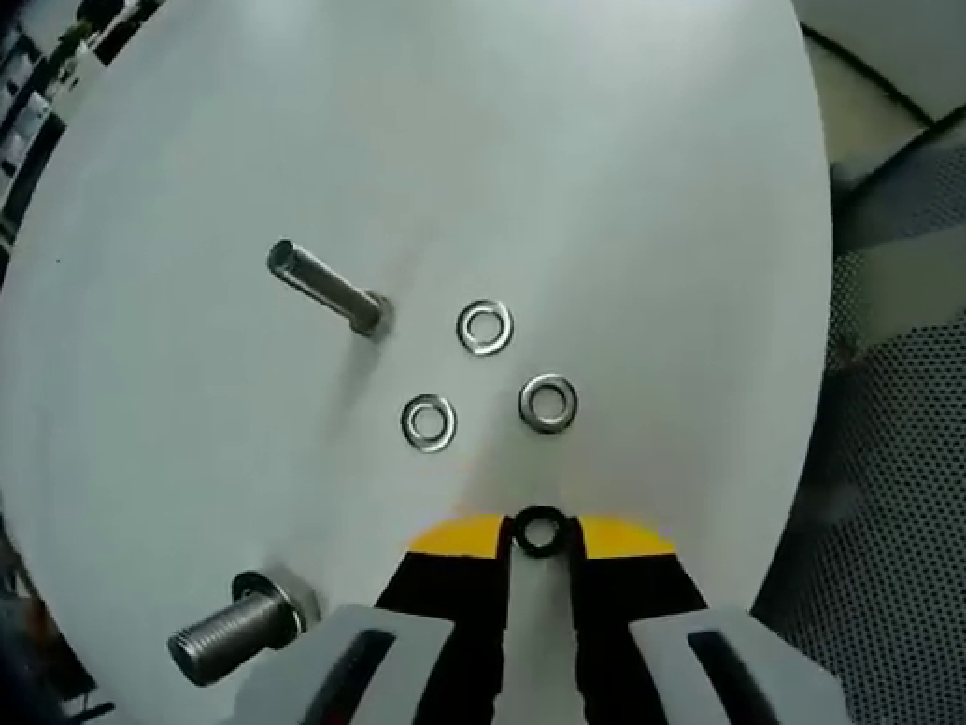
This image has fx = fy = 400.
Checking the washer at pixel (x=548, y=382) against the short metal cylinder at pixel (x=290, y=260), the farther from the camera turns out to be the washer.
